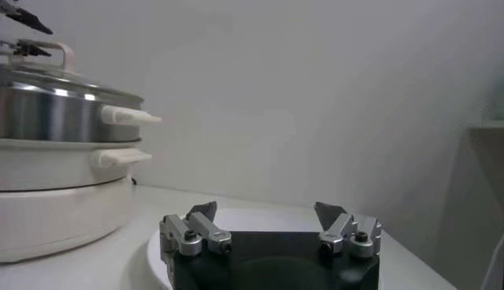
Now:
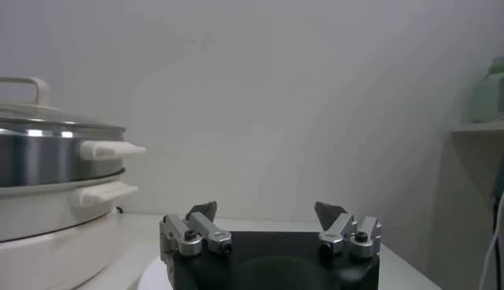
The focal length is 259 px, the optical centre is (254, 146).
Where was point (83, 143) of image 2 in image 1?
[104, 107]
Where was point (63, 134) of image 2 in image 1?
[86, 96]
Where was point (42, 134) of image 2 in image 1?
[67, 94]
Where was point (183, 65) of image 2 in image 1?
[202, 42]
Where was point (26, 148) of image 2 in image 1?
[52, 106]
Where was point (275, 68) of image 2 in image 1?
[293, 51]
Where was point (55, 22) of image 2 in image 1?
out of view
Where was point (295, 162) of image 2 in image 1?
[306, 147]
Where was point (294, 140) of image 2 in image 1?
[306, 125]
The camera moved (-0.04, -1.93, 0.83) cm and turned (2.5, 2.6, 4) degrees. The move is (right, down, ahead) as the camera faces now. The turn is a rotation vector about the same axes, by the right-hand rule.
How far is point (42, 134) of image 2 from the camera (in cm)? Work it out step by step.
In image 1: (67, 94)
Lens distortion: small
With the camera's turn undone = (67, 94) rotated by (-2.5, -2.6, -4) degrees = (47, 118)
Disparity in y = 118 - 134 = -16 px
Pixels from centre = 118 - 146 = -28 px
Depth = (focal length * move down - pixels from centre * move ahead) / disparity = (259 * (-1.93) - (-28) * 0.83) / (-16) = (-499.87 - (-23.24)) / (-16) = -476.63 / (-16) = 29.8 cm
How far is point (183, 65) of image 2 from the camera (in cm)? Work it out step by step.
In image 1: (202, 42)
Lens distortion: small
With the camera's turn undone = (202, 42) rotated by (-2.5, -2.6, -4) degrees = (184, 58)
Disparity in y = 58 - 65 = -7 px, too small to triangulate
Estimated depth ≈ 68.2 cm
